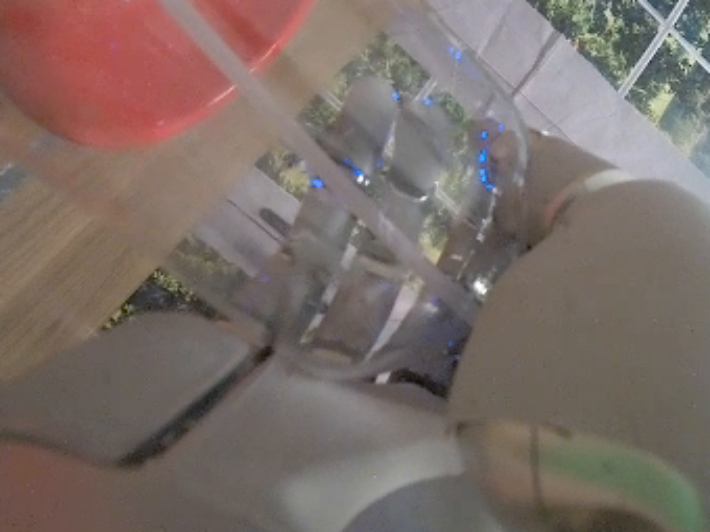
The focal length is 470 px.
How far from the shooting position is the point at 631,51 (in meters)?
0.576

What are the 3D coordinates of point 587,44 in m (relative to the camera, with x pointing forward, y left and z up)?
(0.577, -0.311, 0.279)

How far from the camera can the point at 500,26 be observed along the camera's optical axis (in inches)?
22.74

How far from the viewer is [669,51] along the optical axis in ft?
1.889

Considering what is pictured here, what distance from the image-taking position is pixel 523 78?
57.2cm

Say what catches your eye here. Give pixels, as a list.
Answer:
- red dish (147, 9)
- clear bottle (314, 197)

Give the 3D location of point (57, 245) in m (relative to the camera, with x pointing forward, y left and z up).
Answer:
(0.368, 0.182, 0.012)

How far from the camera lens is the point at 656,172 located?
1.843ft

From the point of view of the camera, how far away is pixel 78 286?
0.439 metres

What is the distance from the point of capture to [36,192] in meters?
0.314

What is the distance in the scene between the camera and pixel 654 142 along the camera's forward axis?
56.5 centimetres
